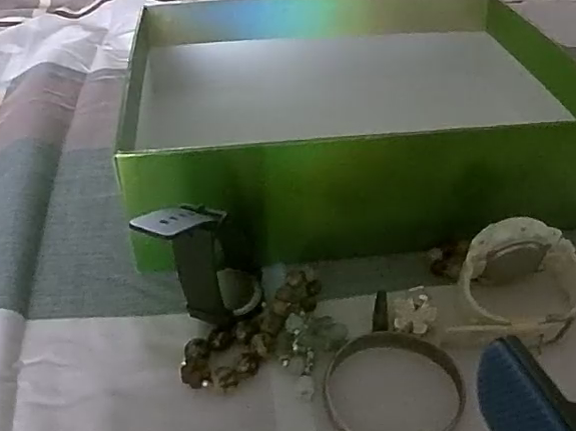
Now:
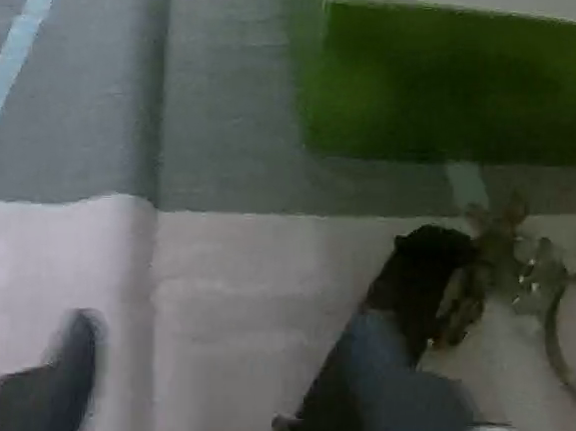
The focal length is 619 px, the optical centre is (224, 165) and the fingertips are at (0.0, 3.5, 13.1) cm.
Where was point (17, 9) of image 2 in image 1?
out of view
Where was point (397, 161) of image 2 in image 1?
[213, 270]
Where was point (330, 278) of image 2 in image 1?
[146, 359]
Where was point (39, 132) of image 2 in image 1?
out of view
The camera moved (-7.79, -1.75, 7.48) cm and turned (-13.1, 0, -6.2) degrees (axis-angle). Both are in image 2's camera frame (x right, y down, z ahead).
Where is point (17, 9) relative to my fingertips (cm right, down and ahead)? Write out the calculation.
Match in image 1: out of view, so can't triangulate
Depth ~ 31.4 cm
Right of the camera ~ -11.2 cm
Down from the camera ~ -8.4 cm
Offset = (right, down, depth) - fingertips = (-11.2, -8.4, 31.4) - (0.0, 3.5, 13.1) = (-11.2, -11.9, 18.3) cm
Between the fingers? no
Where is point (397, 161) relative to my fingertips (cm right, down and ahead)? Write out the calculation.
Match in image 1: (213, 270)
Lens distortion: small
With the camera's turn undone = (213, 270) rotated by (13.1, 0, 6.2) degrees = (210, 126)
Shift in x = 210 - 397 = -187 px
Pixels from centre = 210 - 224 = -14 px
Depth = (focal length * move right - pixels from centre * move ahead) / shift = (619 * (-7.79) - (-14) * 7.48) / (-187) = (-4822.01 - (-104.72)) / (-187) = -4717.29 / (-187) = 25.2 cm
Right of the camera ~ 7.2 cm
Down from the camera ~ -0.2 cm
Offset = (right, down, depth) - fingertips = (7.2, -0.2, 25.2) - (0.0, 3.5, 13.1) = (7.2, -3.7, 12.1) cm
Between the fingers? no
